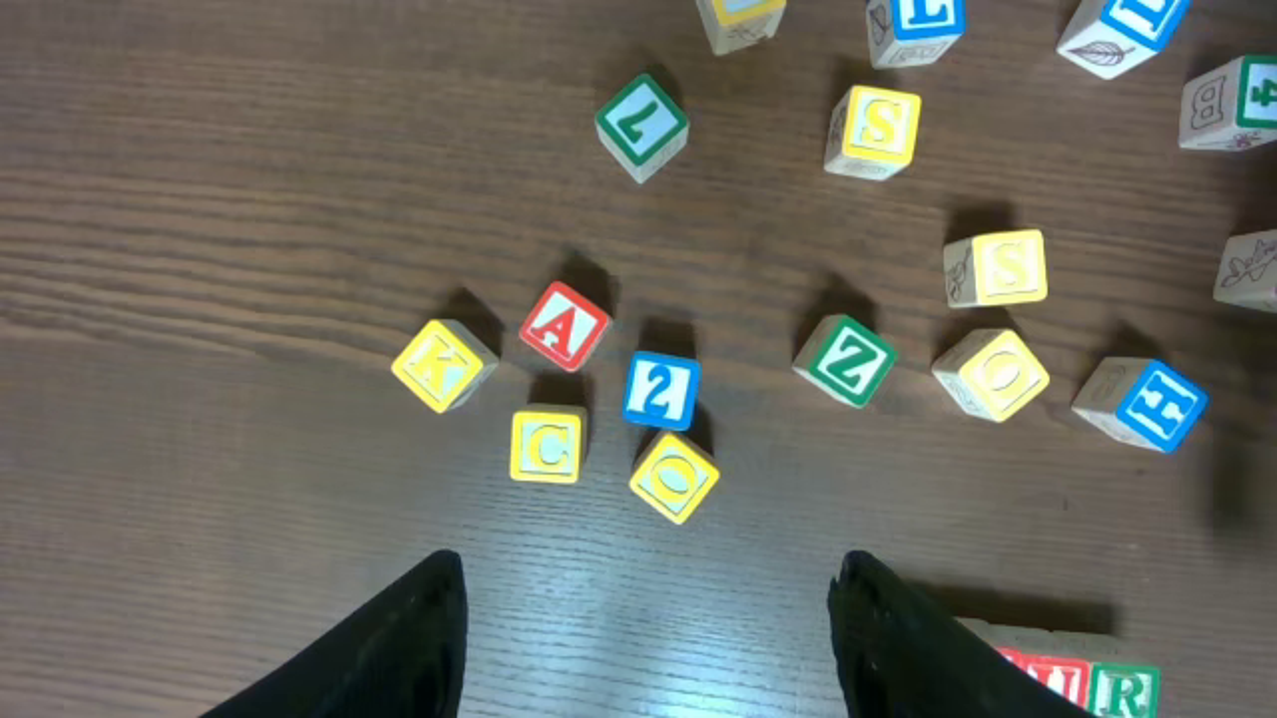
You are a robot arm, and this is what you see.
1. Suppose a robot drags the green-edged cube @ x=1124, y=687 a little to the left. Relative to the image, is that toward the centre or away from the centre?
Toward the centre
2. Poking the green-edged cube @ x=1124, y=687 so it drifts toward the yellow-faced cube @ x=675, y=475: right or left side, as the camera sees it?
Right
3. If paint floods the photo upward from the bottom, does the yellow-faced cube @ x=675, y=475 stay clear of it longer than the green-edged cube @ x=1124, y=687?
Yes
